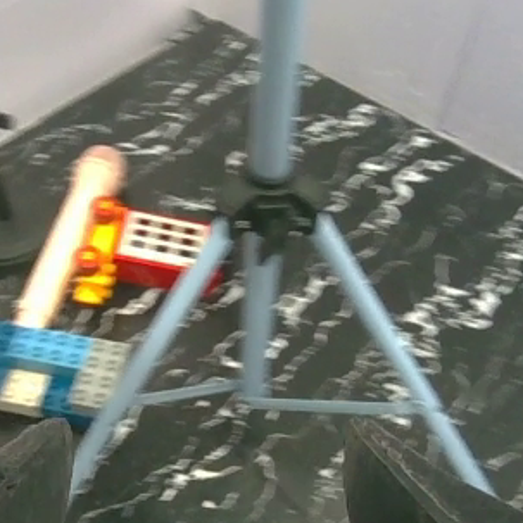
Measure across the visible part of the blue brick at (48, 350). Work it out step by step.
Physical size ≈ 6.6 cm
Edge pixels: (9, 345), (86, 356)
Size in pixels = √((86 − 9)² + (356 − 345)²) = 78 px
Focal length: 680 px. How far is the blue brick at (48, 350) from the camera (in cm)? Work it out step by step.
Distance from the camera = focal length × physical size ÷ size in pixels = 680 × 6.6 ÷ 78 = 57.5 cm
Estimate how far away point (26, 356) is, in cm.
56.2
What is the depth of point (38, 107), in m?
0.82
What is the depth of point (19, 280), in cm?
65.9
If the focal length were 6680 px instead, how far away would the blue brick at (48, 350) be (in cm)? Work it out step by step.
Distance from the camera = focal length × physical size ÷ size in pixels = 6680 × 6.6 ÷ 78 = 565.2 cm
